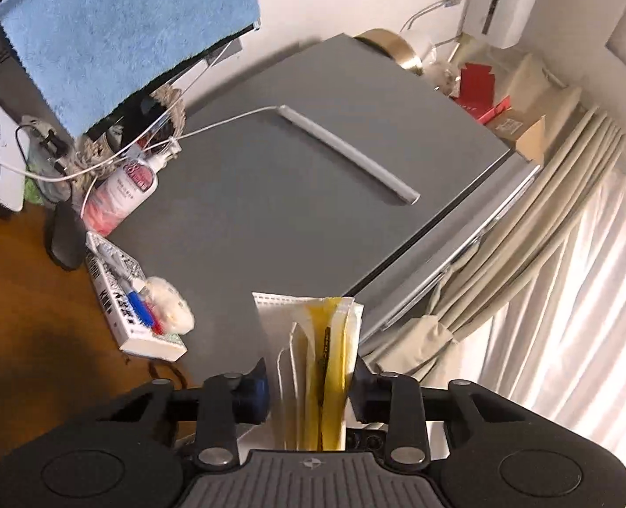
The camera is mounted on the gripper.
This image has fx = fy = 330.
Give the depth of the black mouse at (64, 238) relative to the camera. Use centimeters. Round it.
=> 31
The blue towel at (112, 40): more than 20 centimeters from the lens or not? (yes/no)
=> Yes.
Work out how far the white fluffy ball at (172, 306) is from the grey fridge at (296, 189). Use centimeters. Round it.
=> 26
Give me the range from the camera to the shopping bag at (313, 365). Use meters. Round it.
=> 0.12
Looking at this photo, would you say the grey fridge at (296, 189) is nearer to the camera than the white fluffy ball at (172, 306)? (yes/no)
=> No.
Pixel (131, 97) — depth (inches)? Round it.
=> 17
